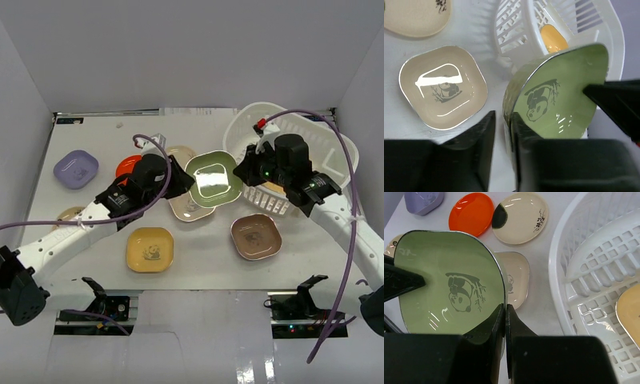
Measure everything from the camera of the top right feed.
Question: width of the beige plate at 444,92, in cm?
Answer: Roughly 14.9 centimeters

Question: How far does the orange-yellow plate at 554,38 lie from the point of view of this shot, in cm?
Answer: Roughly 48.4 centimeters

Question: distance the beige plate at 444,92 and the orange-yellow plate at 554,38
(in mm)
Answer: Roughly 361 millimeters

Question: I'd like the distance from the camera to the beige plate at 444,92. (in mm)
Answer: Roughly 320 millimeters

